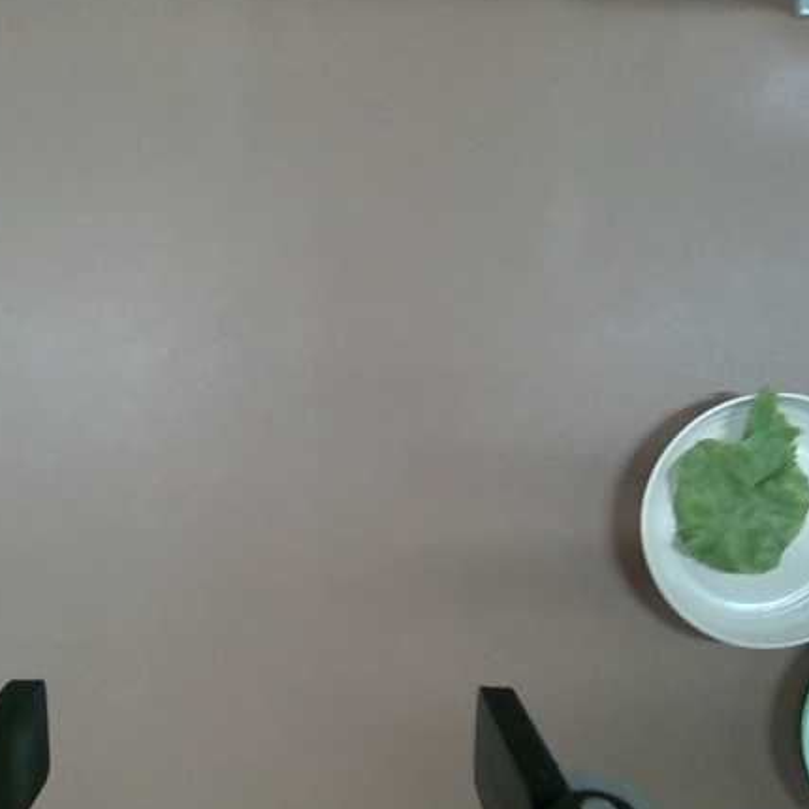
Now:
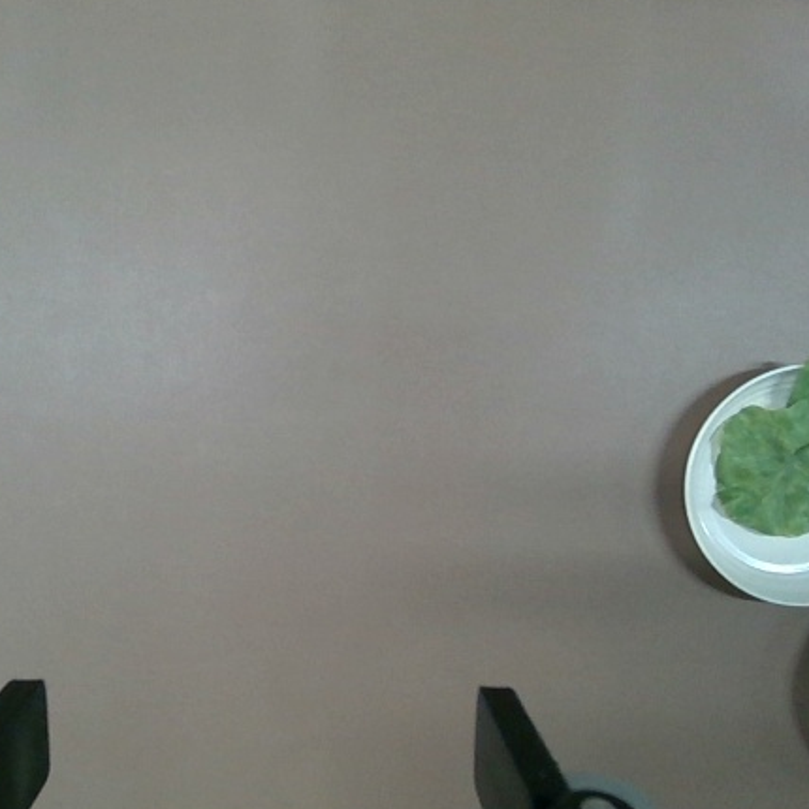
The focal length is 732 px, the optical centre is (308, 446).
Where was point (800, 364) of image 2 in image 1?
[754, 393]
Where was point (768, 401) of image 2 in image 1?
[723, 434]
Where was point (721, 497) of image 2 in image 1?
[681, 536]
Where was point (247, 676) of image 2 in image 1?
[195, 745]
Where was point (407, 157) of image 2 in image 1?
[334, 196]
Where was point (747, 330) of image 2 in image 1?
[699, 359]
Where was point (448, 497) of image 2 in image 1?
[396, 548]
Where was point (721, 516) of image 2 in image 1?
[682, 555]
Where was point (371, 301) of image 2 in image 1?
[305, 347]
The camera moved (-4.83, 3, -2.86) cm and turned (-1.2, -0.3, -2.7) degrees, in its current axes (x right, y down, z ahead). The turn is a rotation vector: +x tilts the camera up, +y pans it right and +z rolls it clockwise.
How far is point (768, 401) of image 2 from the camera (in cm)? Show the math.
Match in image 1: (723, 434)
Lens distortion: small
Without the rotation = (723, 434) rotated by (1.2, 0.3, 2.7) degrees = (729, 438)
Disparity in x = 729 - 768 = -39 px
Pixels from centre = 729 - 308 = 421 px
Depth = (focal length * move right - pixels from centre * move ahead) / disparity = (732 * (-4.83) - 421 * (-2.86)) / (-39) = (-3535.56 - (-1204.06)) / (-39) = -2331.5 / (-39) = 59.8 cm
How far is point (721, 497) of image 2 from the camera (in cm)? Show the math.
Match in image 1: (681, 536)
Lens distortion: small
Without the rotation = (681, 536) rotated by (1.2, 0.3, 2.7) degrees = (681, 538)
Disparity in y = 538 - 497 = 41 px
Pixels from centre = 538 - 446 = 92 px
Depth = (focal length * move down - pixels from centre * move ahead) / disparity = (732 * 3 - 92 * (-2.86)) / 41 = (2196 - (-263.12)) / 41 = 2459.12 / 41 = 60.0 cm
